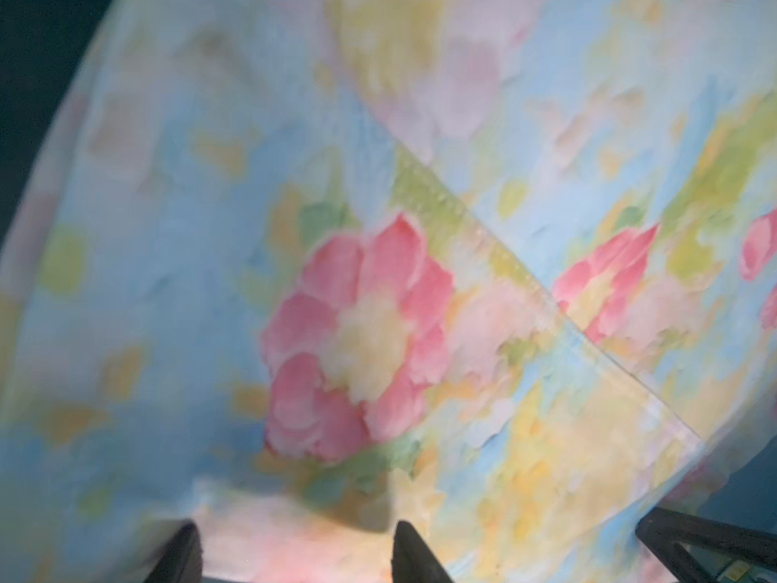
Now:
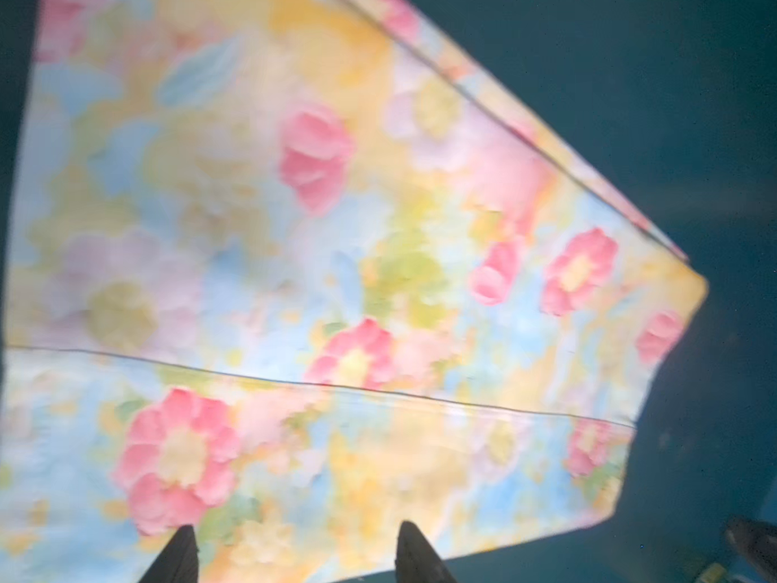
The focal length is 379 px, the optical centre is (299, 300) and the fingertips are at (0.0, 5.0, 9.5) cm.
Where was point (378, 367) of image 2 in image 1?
[610, 311]
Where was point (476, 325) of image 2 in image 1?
[723, 298]
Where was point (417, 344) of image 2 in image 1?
[658, 297]
